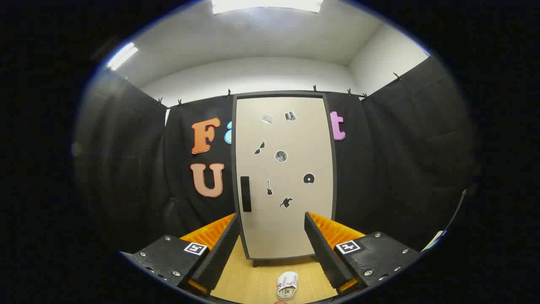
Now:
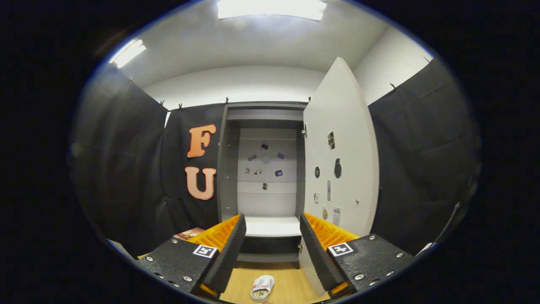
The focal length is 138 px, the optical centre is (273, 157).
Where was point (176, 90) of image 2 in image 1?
[175, 86]
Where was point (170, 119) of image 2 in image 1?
[170, 116]
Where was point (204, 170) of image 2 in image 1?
[211, 166]
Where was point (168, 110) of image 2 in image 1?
[168, 107]
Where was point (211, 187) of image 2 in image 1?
[220, 183]
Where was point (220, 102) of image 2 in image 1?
[223, 95]
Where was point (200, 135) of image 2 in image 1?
[204, 129]
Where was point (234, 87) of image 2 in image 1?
[236, 79]
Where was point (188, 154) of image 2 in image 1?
[192, 151]
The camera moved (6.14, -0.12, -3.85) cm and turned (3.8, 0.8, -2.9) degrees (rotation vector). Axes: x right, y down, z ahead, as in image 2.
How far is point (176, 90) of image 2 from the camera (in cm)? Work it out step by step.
In image 1: (175, 86)
Lens distortion: too large to triangulate
Estimated depth ≈ 152.1 cm
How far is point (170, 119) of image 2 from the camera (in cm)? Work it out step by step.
In image 1: (170, 116)
Lens distortion: too large to triangulate
Estimated depth ≈ 102.2 cm
